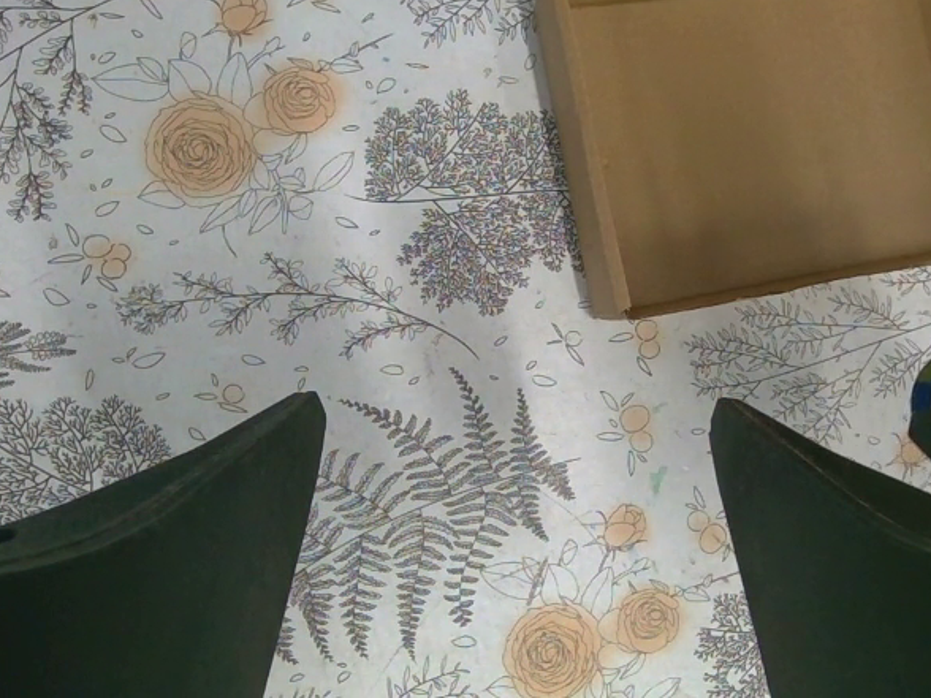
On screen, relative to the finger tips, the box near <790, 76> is higher.
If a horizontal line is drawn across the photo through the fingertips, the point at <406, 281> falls above it.
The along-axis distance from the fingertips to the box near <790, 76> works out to 19.6 centimetres.
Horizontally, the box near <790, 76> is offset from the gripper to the right.
